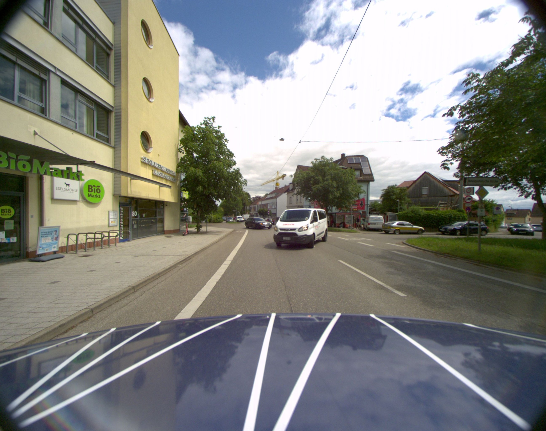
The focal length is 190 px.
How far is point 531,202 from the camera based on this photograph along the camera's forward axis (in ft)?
33.2

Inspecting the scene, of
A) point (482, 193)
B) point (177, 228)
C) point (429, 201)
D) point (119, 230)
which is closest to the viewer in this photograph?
point (482, 193)

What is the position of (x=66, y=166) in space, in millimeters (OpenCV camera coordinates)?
(-7209, -1760, 6659)

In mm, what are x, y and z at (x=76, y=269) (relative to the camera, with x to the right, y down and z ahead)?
(-6379, 1663, 6204)

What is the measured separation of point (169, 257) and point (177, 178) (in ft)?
34.4

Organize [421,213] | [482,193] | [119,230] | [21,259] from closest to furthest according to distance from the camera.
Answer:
[21,259], [482,193], [119,230], [421,213]

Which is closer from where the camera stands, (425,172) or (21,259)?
(21,259)

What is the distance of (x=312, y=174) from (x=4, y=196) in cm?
2230

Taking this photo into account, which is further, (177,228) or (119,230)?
(177,228)

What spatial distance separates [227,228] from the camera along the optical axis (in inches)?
1036

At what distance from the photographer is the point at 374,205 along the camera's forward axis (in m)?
42.2

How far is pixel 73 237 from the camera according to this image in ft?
25.4

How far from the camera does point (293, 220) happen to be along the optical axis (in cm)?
1152

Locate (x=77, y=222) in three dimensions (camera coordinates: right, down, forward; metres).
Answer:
(-8.57, 0.24, 8.36)

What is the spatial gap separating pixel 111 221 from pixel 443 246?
687 inches

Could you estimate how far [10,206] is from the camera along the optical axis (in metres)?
6.43

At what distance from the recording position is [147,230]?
1363cm

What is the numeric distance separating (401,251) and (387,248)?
99cm

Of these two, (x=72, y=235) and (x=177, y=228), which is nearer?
(x=72, y=235)

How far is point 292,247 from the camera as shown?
408 inches

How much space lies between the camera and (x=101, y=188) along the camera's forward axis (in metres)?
9.40

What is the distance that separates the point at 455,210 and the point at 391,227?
15442 millimetres

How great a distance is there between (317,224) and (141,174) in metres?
10.6
